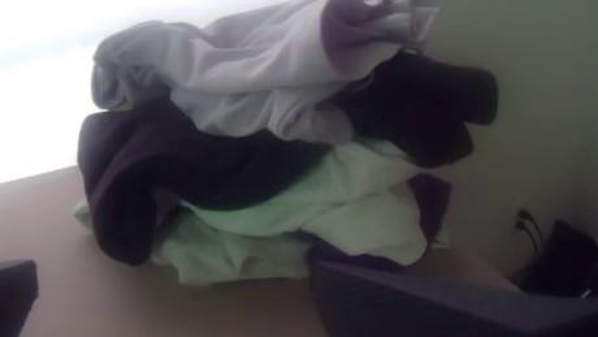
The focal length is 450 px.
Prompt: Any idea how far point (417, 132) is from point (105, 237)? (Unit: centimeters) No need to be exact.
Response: 21 centimeters

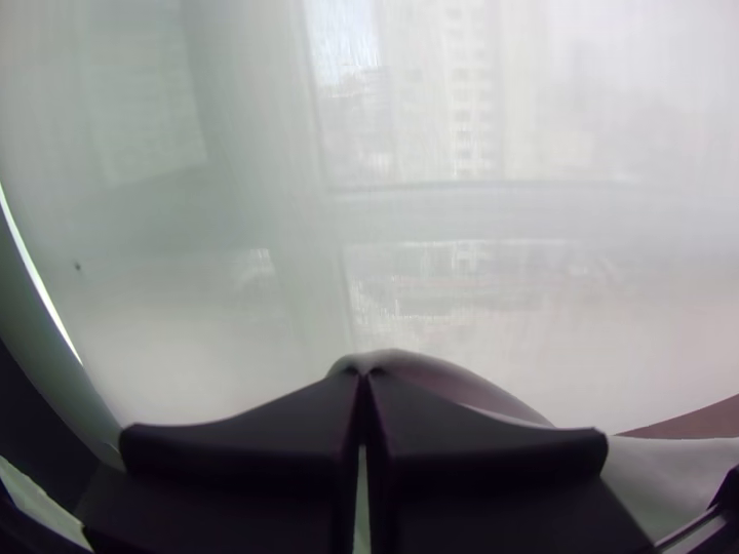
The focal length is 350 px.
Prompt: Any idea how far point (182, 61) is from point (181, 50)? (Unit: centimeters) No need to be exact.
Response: 1 centimeter

